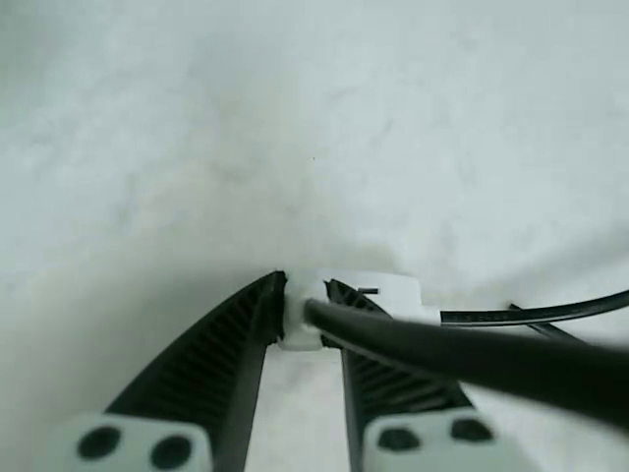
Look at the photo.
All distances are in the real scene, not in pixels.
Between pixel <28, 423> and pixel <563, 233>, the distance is twenty-one centimetres.
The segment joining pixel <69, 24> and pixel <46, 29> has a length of one centimetre.
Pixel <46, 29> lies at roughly twenty centimetres from the camera.
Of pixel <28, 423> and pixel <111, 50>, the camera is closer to pixel <28, 423>.
